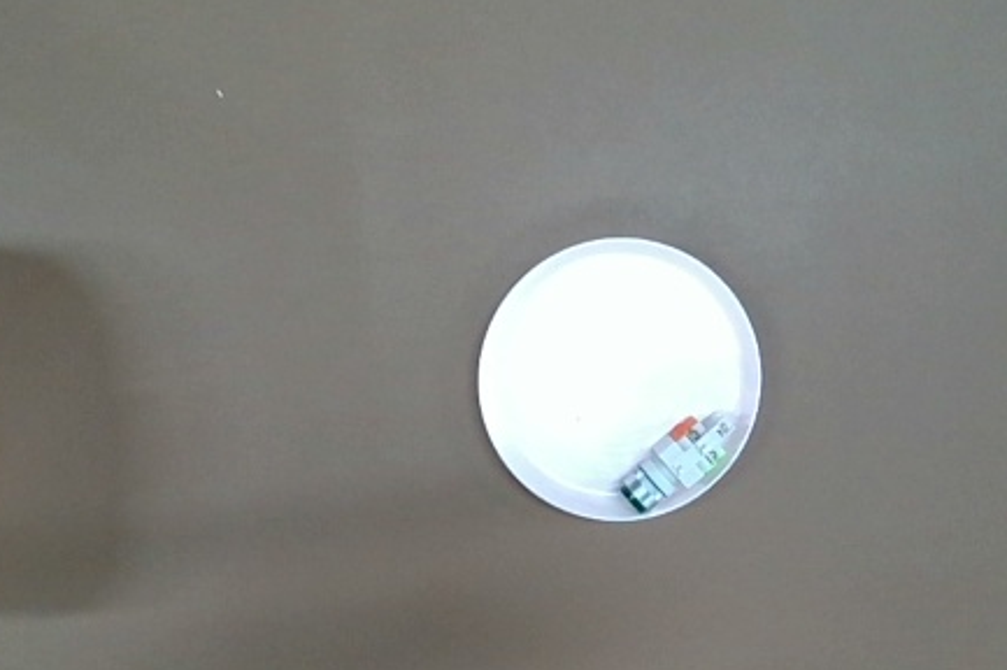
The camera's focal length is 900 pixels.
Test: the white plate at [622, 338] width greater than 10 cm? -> Yes.
